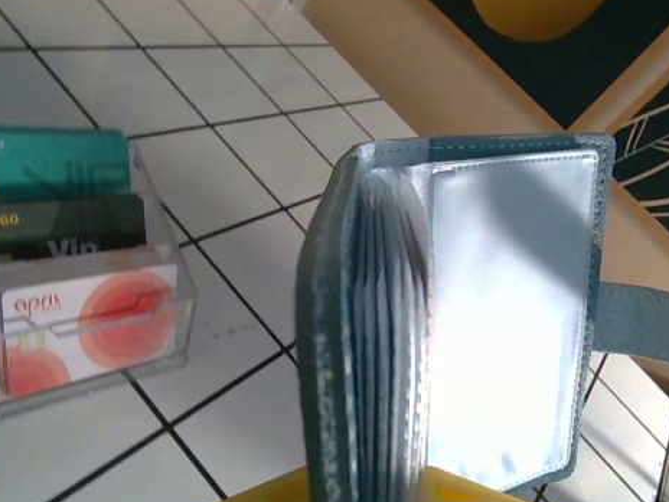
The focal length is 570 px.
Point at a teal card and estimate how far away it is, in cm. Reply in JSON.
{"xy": [0, 163], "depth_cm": 27.2}
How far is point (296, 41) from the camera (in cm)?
68.1
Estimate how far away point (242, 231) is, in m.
0.430
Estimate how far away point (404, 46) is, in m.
0.733
